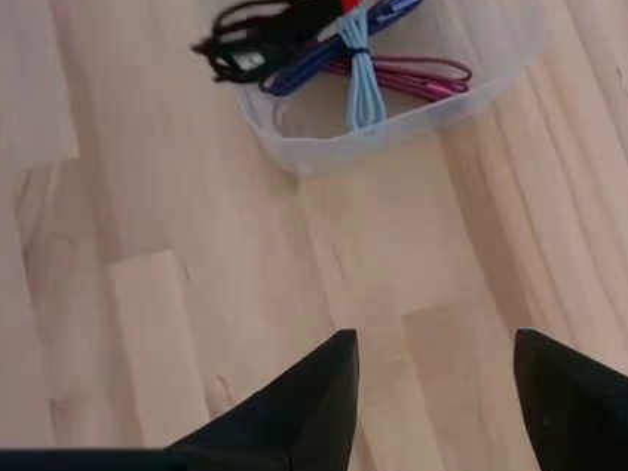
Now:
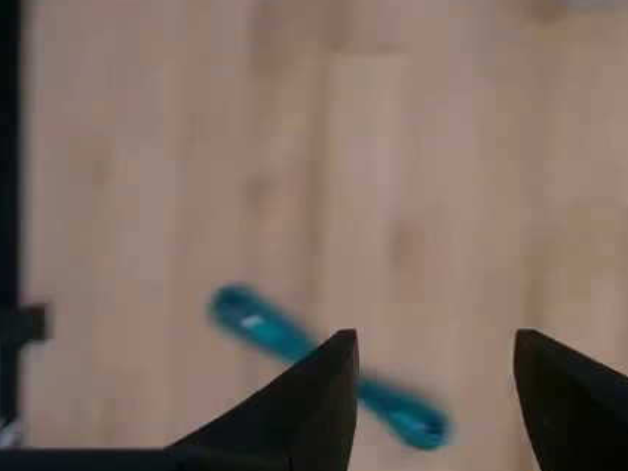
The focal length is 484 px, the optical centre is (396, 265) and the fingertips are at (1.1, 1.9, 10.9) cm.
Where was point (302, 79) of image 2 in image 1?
[84, 294]
